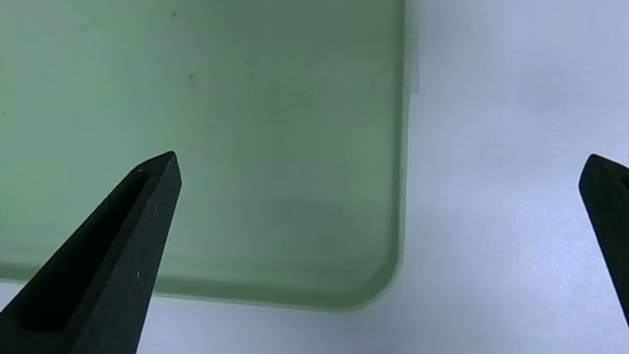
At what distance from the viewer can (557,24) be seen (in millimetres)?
241

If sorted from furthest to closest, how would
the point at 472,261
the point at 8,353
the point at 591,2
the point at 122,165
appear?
the point at 122,165 > the point at 472,261 > the point at 591,2 > the point at 8,353

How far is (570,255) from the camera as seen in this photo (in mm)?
254

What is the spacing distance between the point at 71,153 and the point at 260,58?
120mm

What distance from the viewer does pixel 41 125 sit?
11.70 inches

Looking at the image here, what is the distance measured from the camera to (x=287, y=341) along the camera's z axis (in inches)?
11.44

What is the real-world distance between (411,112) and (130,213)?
179 millimetres

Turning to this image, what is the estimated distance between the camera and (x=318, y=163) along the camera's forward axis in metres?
0.27

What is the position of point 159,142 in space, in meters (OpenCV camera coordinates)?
(-0.082, -0.018, 0.285)

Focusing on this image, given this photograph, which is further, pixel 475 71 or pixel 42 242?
pixel 42 242

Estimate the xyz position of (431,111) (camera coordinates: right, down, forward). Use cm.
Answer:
(5.7, -3.1, 25.7)

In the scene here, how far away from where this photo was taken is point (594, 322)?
0.26m

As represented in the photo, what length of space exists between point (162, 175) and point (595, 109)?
0.21m

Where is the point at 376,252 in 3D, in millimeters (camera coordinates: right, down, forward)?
(32, 39, 272)

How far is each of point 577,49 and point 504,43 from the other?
0.03 metres

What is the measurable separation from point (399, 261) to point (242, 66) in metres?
0.13

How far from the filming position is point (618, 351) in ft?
0.84

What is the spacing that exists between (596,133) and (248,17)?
176mm

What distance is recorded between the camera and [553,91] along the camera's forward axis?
245 millimetres

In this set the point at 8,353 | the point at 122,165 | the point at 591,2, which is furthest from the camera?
the point at 122,165

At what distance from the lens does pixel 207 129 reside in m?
0.28

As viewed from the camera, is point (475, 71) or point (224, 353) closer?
point (475, 71)

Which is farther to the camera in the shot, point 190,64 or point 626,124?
point 190,64
